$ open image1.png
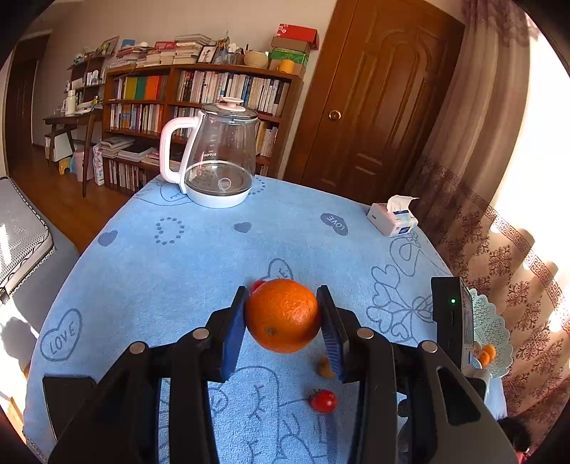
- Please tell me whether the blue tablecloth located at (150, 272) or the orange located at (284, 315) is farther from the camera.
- The blue tablecloth
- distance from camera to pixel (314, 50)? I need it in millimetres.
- Approx. 984 millimetres
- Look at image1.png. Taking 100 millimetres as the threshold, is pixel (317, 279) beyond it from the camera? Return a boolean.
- True
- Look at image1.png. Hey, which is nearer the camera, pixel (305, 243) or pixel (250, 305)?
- Pixel (250, 305)
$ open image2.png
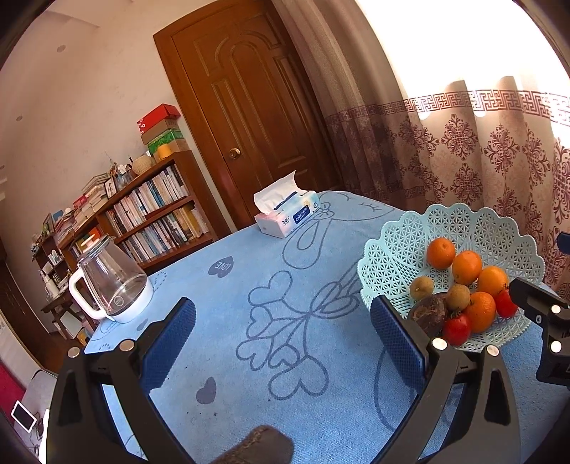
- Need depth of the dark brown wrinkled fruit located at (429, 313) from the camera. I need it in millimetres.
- Approx. 144 millimetres
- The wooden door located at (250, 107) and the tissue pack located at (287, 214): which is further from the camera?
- The wooden door
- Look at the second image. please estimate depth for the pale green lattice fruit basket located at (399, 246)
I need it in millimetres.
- Approx. 254 millimetres
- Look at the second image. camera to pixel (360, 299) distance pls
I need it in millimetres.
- Approx. 247 millimetres
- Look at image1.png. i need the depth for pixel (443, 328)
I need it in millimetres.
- Approx. 125 millimetres
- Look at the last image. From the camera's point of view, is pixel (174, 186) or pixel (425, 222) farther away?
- Pixel (174, 186)
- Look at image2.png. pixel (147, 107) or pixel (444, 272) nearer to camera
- Pixel (444, 272)
